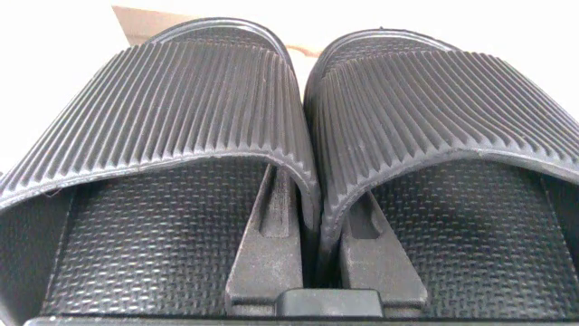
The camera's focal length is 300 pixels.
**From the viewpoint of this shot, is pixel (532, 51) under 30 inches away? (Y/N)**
Y.

